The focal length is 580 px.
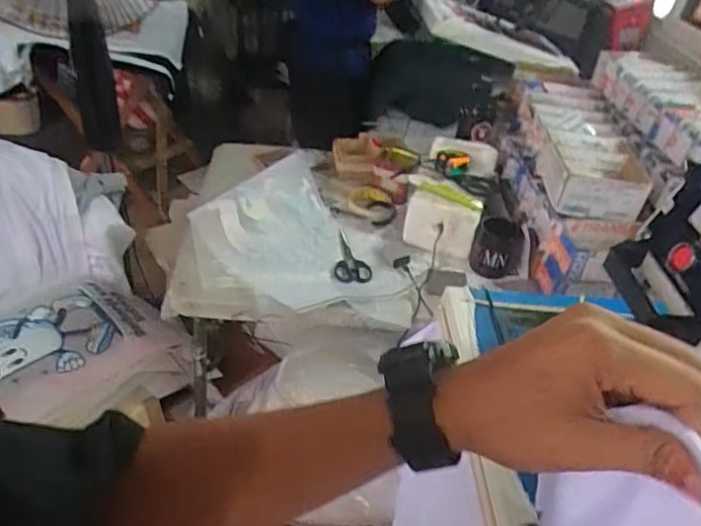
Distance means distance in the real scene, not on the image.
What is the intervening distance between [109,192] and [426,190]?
29.82 inches

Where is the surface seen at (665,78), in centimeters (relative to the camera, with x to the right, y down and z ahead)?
(64.7, -37.8, 118.9)

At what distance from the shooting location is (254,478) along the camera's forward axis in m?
0.311

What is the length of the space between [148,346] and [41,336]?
20.7 centimetres

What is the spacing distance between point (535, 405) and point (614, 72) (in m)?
1.254

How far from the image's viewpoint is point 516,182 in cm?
124.9

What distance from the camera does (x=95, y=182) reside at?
1324mm

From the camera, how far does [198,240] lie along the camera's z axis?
1142 mm

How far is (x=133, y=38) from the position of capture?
2.059 metres

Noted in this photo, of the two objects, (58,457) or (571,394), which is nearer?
(571,394)

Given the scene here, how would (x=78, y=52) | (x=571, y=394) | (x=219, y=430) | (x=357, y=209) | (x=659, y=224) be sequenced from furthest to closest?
(x=78, y=52) > (x=357, y=209) > (x=659, y=224) > (x=219, y=430) > (x=571, y=394)

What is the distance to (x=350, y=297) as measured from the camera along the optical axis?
1012 millimetres

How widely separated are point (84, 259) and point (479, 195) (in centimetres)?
89.0

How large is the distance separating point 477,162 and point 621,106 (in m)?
0.370

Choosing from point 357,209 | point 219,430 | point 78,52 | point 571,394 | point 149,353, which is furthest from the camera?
point 78,52

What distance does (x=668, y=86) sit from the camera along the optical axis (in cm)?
119.7

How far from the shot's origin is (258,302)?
1.024 m

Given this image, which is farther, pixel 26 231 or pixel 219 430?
pixel 26 231

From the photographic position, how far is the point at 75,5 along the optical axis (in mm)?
1349

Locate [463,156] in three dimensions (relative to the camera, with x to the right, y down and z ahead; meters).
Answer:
(0.229, -0.215, 1.172)

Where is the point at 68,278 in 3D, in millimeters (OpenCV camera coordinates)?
(-629, 34, 1294)

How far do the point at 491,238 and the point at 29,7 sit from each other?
1.411 metres

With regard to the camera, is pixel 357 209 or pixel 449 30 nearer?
pixel 357 209
